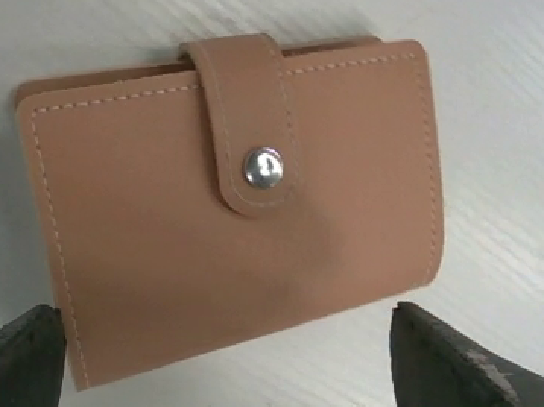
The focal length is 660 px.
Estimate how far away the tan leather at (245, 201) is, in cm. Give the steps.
True size ≈ 7.6 cm
Opposite edges: (208, 42), (276, 330)
Size in the image = √((276 - 208)² + (330 - 42)²) = 296 px
Depth = focal length · true size / size in the image = 660 · 7.6 / 296 = 16.9 cm
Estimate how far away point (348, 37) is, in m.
0.186
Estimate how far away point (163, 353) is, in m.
0.165
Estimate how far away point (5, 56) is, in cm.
15.5
